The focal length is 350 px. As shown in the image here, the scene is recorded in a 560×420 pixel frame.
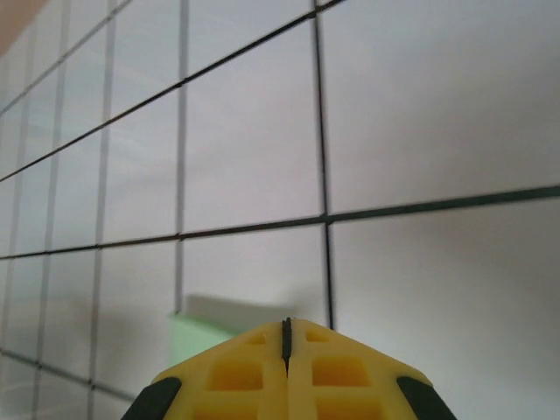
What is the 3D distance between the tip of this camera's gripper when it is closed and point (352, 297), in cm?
5.1

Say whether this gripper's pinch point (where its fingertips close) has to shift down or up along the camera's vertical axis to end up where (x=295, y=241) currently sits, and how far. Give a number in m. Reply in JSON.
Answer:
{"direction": "up", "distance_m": 0.022}

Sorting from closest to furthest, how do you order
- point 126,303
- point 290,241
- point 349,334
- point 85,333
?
1. point 349,334
2. point 290,241
3. point 126,303
4. point 85,333

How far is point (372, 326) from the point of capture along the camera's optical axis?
131 mm

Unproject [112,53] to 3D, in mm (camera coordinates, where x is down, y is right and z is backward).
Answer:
(-134, -141, -288)

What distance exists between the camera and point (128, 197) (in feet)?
0.81

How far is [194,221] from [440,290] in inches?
5.28

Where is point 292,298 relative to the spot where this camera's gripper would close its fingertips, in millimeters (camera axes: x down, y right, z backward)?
(3, 4, -60)

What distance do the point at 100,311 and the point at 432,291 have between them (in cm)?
23.4

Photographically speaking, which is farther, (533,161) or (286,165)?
(286,165)

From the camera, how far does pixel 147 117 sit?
0.797 ft

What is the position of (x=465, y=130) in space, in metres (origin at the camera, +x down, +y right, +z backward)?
(-0.029, 0.064, -0.119)

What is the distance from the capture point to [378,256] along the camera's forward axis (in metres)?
0.13

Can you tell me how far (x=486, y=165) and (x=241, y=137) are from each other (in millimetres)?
116

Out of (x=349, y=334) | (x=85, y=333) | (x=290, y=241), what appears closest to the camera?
(x=349, y=334)

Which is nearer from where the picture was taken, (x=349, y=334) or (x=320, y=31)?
(x=349, y=334)

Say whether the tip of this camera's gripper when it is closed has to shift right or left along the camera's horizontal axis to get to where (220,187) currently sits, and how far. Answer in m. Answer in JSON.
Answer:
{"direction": "left", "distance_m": 0.034}

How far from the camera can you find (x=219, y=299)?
7.10 inches

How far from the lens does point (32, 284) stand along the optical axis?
1.103ft

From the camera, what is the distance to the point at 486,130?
4.51 inches

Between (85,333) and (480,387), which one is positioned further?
(85,333)

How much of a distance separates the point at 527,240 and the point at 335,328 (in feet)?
0.24

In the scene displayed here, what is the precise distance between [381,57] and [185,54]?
5.42 inches

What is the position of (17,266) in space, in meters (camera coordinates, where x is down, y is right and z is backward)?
(0.057, -0.281, -0.367)

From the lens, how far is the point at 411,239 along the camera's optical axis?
0.13 meters

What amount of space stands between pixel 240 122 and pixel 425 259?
117 mm

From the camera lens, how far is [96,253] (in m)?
0.27
